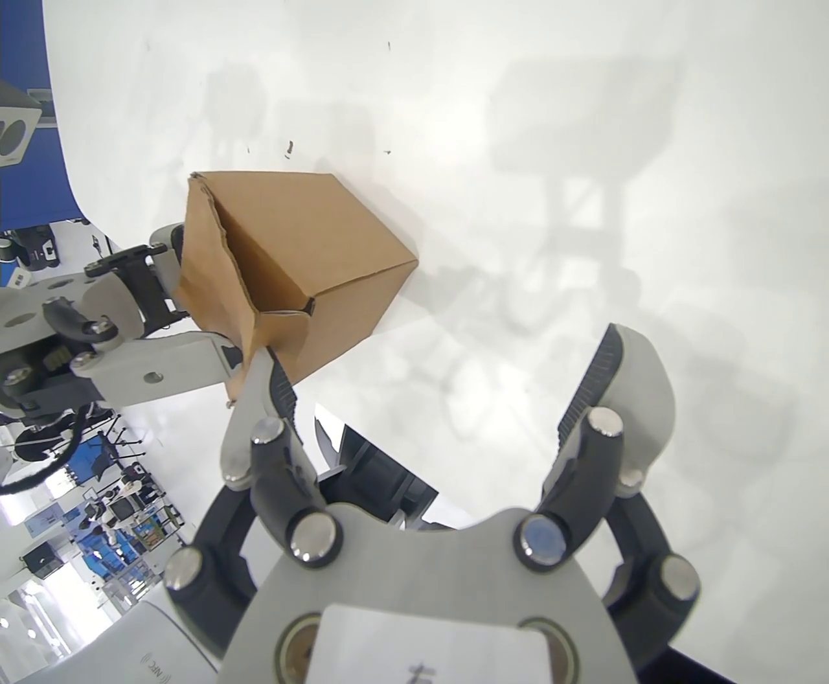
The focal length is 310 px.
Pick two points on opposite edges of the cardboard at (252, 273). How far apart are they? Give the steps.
Actual span ~ 10.6 cm
Endpoints: (187, 310), (368, 210)
Span in the image = sqrt((368 - 187)**2 + (310 - 210)**2) = 207 px
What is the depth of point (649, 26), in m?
0.10
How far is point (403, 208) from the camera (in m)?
0.17
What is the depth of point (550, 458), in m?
0.19
